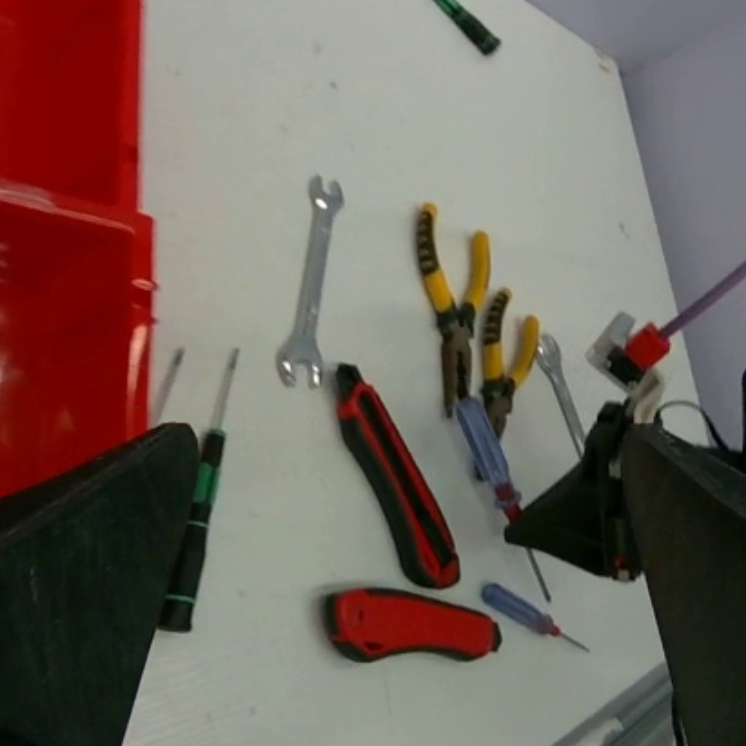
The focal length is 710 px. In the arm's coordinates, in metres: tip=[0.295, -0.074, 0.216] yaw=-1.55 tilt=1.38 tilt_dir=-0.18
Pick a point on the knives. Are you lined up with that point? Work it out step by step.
Knives: at (407, 623)
Spot straight below the gripper: (30, 547)
Error right in the picture ≈ 0.204 m
Error up in the picture ≈ -0.022 m
Picture right, in the arm's axes = (cos(yaw), sin(yaw)) = (cos(-1.55), sin(-1.55)) = (0.021, -1.000)
Picture up, in the arm's axes = (-sin(yaw), cos(yaw)) = (1.000, 0.021)
Move = error right × picture right + error up × picture up = 0.204 × (0.021, -1.000) + (-0.022) × (1.000, 0.021) = (-0.018, -0.204) m
New position = tip + move = (0.295, -0.074) + (-0.018, -0.204) = (0.277, -0.278) m
Distance to move = √((-0.018)² + (-0.204)²) = 0.205 m
Lined up (within 0.02 m)? 0.205 ≥ 0.02, so no
